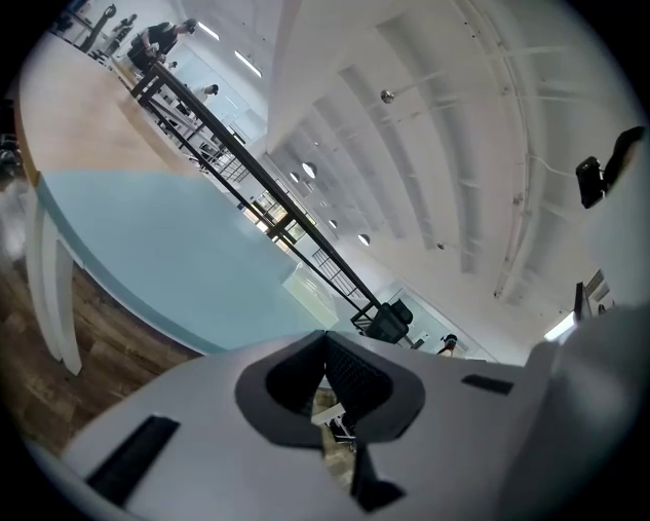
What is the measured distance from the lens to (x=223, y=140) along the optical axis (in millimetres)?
732

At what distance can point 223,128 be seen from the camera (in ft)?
2.30

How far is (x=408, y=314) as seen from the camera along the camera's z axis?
1813 millimetres

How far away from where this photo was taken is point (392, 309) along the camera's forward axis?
1829 millimetres

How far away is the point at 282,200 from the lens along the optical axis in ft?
3.36

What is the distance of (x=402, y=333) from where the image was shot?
180.2 cm

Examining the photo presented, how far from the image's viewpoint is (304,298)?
618 millimetres

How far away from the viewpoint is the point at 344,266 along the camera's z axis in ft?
4.79
